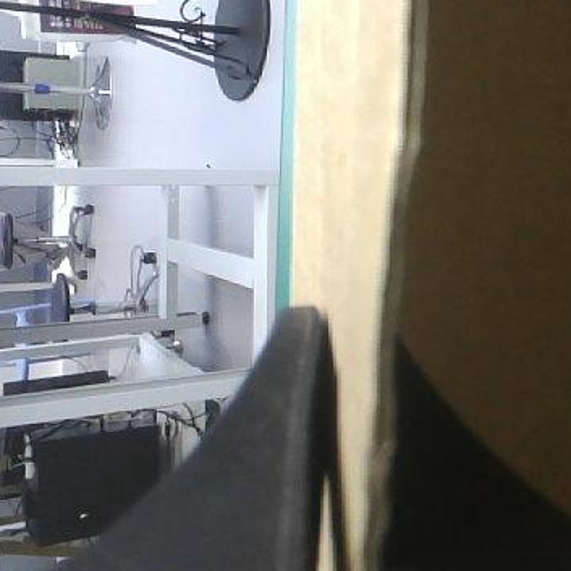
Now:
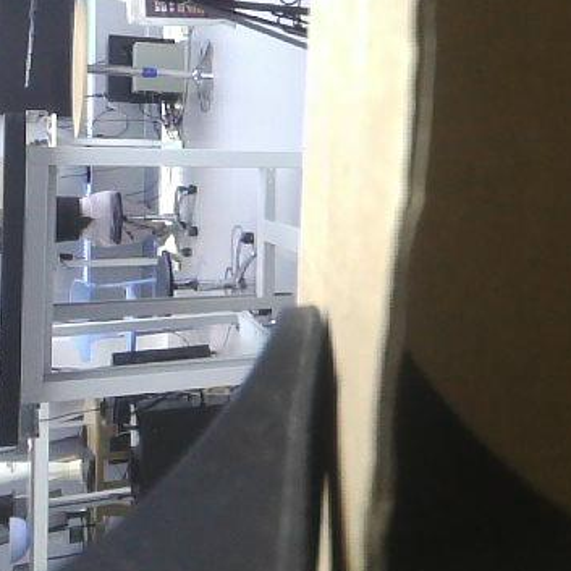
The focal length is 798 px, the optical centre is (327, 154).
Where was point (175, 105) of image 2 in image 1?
[70, 123]
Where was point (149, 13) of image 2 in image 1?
[44, 28]
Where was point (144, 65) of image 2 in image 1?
[37, 81]
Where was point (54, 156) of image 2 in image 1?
out of view
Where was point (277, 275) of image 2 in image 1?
[180, 295]
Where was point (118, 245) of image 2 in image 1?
[9, 269]
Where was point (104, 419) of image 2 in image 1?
out of view
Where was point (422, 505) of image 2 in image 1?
on the gripper
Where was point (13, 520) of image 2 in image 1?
out of view
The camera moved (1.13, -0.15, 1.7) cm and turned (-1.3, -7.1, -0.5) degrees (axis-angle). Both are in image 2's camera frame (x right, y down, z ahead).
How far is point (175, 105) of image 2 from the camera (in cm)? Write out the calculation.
In image 1: (70, 123)
Lens distortion: small
Corrected for the turn = (70, 123) rotated by (1.3, 7.1, 0.5) degrees = (176, 104)
Disparity in x = 176 - 175 = 1 px, too small to triangulate
Depth by eye ≈ 555.6 cm
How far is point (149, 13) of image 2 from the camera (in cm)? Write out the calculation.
In image 1: (44, 28)
Lens distortion: small
Corrected for the turn = (44, 28) rotated by (1.3, 7.1, 0.5) degrees = (151, 12)
Disparity in x = 151 - 149 = 2 px, too small to triangulate
Depth by eye ≈ 291.6 cm
